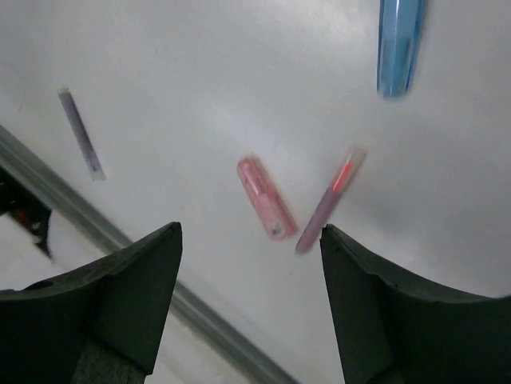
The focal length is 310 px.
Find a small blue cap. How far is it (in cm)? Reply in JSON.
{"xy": [402, 16], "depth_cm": 19.6}
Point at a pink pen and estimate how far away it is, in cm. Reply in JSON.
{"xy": [339, 183], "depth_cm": 26.0}
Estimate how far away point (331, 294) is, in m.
0.123
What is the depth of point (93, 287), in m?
0.075
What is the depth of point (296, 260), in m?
0.319
